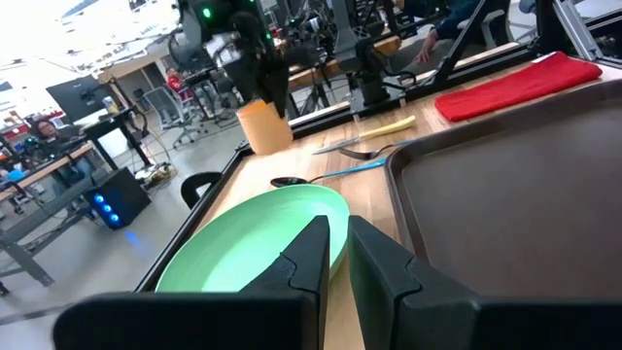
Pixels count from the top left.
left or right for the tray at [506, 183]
right
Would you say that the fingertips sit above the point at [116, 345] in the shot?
yes
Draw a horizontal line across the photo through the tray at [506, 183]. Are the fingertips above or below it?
below
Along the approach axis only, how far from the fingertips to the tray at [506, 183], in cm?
24.1 cm
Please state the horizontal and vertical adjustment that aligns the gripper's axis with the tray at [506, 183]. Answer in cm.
right: 21.3 cm, then down: 7.4 cm
